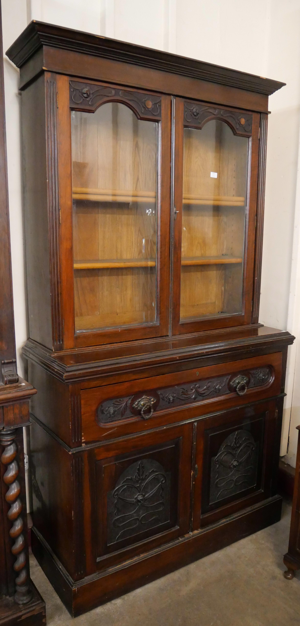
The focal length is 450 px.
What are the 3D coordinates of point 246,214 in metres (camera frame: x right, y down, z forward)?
(0.41, -0.41, 1.87)

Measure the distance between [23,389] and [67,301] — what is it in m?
0.32

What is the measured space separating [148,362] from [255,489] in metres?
0.93

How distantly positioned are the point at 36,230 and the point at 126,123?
487mm

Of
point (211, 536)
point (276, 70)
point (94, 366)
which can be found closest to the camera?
point (94, 366)

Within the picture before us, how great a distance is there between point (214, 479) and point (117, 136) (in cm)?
137

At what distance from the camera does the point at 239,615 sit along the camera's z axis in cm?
157

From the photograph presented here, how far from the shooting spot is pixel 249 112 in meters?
1.81

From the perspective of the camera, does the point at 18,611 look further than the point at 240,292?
No

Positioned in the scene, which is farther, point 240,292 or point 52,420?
point 240,292

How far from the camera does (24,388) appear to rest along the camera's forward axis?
4.41ft

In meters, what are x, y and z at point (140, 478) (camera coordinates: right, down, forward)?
(-0.03, 0.59, 1.60)

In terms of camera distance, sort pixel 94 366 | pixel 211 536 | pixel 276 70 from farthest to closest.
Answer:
1. pixel 276 70
2. pixel 211 536
3. pixel 94 366

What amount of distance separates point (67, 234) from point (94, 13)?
95cm

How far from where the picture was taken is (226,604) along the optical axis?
161 centimetres

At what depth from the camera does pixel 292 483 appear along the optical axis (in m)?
2.17

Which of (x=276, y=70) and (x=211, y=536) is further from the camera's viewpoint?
(x=276, y=70)

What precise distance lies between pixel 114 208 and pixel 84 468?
35.8 inches

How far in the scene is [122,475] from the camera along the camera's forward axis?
1.55 metres

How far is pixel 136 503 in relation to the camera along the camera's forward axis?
1.60m

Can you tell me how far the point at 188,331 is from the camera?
1767 millimetres

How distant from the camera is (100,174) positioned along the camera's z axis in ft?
5.07

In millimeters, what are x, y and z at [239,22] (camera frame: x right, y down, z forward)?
(433, -1404, 2150)
